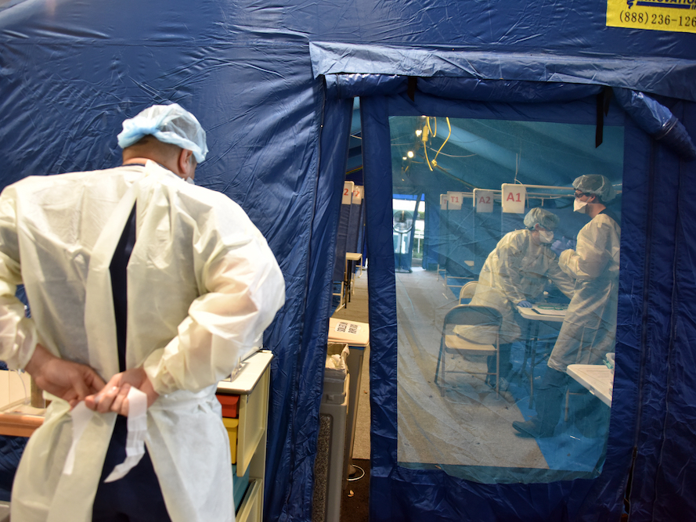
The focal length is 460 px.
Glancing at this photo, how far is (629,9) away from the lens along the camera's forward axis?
188 cm

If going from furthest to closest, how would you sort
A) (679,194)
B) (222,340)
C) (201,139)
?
(679,194), (201,139), (222,340)

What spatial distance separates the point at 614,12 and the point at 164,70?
74.3 inches

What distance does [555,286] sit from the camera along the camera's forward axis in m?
1.95

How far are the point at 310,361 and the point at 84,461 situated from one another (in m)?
1.05

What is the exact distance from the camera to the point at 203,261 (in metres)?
0.94

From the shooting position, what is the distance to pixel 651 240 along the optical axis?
1913 mm

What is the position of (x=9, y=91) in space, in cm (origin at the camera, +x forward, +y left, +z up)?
(193, 143, 72)

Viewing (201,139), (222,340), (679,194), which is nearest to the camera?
(222,340)

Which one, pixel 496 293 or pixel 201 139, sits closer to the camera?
pixel 201 139

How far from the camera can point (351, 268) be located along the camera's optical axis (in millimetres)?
4043

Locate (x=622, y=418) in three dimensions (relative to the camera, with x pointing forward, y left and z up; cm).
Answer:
(195, -118, -67)

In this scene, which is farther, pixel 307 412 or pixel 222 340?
pixel 307 412

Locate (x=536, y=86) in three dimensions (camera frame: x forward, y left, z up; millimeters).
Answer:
(1829, -758, 702)

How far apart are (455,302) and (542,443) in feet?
2.37

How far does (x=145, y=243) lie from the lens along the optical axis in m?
0.93

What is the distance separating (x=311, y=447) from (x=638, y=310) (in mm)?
1492

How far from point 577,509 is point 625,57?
6.34ft

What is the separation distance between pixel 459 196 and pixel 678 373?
119cm

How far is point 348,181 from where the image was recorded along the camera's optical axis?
8.98 feet

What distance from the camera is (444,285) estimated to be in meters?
1.98

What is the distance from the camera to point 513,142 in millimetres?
1926
